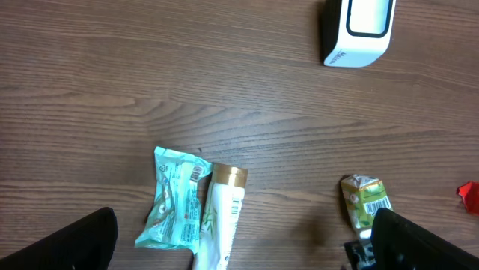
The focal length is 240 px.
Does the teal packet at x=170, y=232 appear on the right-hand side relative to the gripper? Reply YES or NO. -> NO
